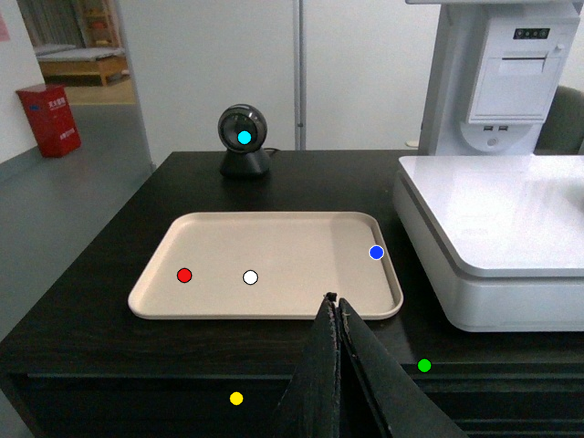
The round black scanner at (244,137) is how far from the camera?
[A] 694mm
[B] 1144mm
A
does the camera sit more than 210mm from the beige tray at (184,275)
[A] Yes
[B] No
A
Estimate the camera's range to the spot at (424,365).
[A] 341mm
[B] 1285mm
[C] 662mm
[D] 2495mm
A
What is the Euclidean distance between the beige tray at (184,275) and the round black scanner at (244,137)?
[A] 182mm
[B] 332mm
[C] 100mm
B
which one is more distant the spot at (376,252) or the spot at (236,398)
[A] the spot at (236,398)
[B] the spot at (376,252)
B
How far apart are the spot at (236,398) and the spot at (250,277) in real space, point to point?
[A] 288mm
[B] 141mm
B
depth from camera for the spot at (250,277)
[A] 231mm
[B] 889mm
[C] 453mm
C
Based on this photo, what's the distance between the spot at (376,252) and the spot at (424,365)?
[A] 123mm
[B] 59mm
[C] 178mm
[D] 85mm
C
